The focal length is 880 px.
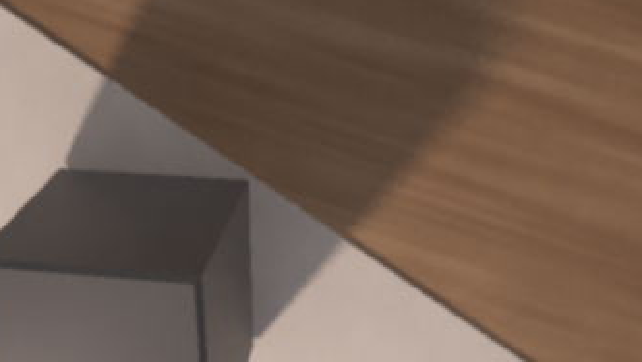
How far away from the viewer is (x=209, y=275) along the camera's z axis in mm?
169

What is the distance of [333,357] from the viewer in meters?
0.222

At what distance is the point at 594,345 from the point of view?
212mm

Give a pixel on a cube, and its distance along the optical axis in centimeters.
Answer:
(122, 312), 16.8 centimeters

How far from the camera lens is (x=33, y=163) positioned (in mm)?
210

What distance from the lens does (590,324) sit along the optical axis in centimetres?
20.9

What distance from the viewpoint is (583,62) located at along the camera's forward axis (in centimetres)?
18.5

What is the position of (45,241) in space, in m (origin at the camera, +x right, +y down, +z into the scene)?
(-0.056, 0.012, 0.175)

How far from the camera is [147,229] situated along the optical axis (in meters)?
0.180

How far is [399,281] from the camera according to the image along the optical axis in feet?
0.690

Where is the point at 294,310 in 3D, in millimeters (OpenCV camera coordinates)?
(-7, 32, 218)
